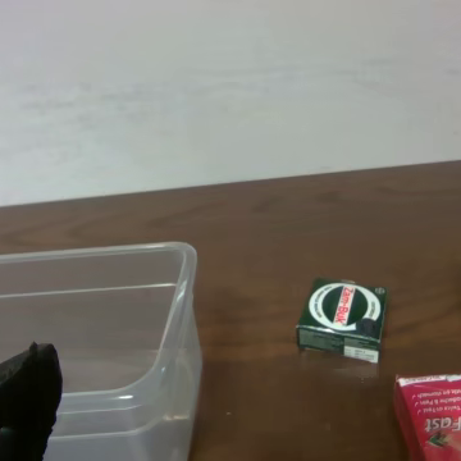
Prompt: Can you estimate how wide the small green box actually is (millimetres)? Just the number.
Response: 61

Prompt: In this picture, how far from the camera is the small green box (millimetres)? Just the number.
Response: 323

